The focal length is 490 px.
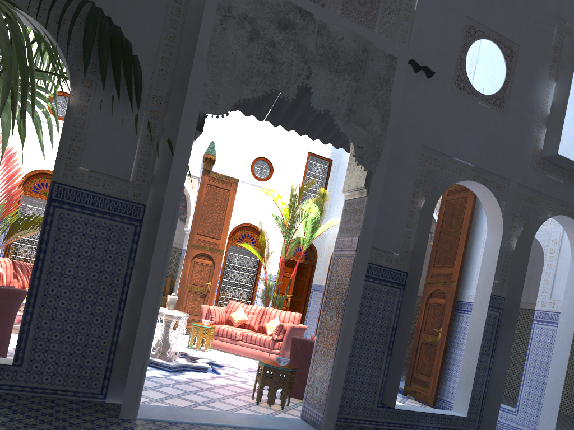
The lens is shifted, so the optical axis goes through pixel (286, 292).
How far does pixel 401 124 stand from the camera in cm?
334

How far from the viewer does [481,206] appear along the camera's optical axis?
5250 mm

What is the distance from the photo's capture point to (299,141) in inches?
317

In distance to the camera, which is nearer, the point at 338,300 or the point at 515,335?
the point at 338,300

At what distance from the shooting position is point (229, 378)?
4613 mm

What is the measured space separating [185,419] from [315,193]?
8708 mm

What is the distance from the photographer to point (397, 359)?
337 centimetres

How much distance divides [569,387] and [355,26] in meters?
5.57

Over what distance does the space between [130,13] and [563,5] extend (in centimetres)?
335

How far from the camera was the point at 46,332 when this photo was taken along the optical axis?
8.38 feet

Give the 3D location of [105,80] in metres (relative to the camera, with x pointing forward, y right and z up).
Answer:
(2.47, -0.92, 1.07)

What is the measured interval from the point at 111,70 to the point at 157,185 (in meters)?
0.63

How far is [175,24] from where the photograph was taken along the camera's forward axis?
8.88ft

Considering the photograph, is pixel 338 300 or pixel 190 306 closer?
pixel 338 300

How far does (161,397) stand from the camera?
11.2 feet

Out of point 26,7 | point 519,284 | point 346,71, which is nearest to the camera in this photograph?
point 26,7

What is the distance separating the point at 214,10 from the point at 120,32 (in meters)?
0.51

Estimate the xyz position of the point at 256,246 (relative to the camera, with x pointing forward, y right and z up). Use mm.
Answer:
(7899, -491, 747)

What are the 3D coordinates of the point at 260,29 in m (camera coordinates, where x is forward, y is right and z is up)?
(2.61, -0.14, 1.40)

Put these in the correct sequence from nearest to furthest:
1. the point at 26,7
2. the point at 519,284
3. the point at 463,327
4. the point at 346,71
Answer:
1. the point at 26,7
2. the point at 346,71
3. the point at 519,284
4. the point at 463,327

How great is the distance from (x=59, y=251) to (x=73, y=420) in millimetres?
871

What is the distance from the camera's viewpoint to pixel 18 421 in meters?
2.13

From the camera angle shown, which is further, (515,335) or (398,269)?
(515,335)
